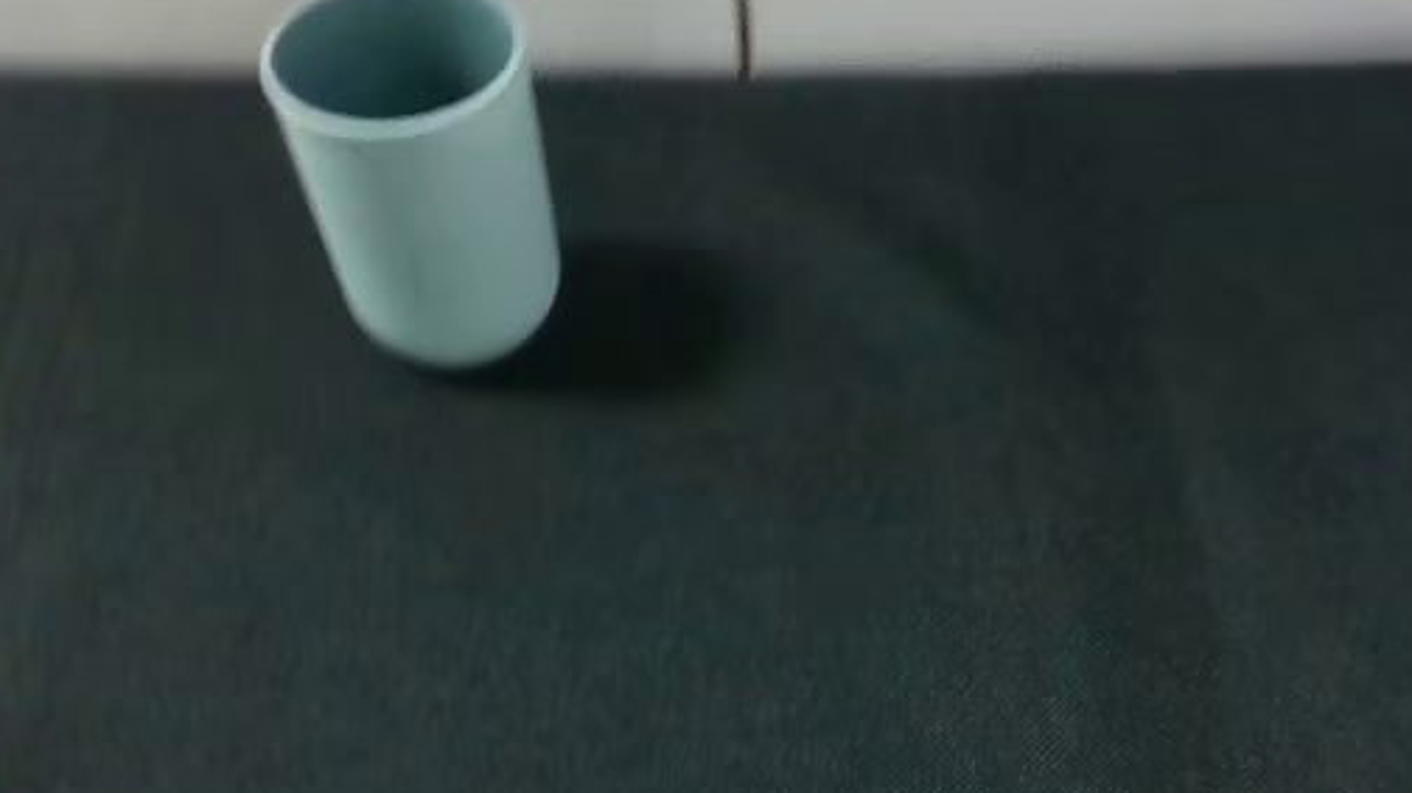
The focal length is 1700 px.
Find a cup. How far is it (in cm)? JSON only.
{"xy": [399, 79], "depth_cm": 51.7}
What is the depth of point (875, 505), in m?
0.50
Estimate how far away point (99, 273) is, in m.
0.56
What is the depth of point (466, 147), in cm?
47.1
